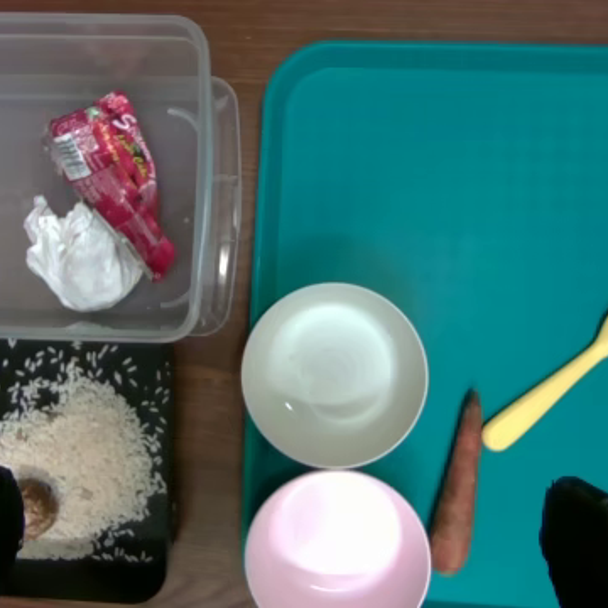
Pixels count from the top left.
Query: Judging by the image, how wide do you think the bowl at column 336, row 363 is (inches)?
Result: The bowl at column 336, row 363: about 5.0 in.
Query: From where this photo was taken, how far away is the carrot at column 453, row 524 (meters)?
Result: 0.373 m, roughly.
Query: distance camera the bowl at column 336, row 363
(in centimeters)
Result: I'd say 39.8 cm.
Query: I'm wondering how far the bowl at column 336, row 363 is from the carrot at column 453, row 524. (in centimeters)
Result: The distance is about 13.5 cm.
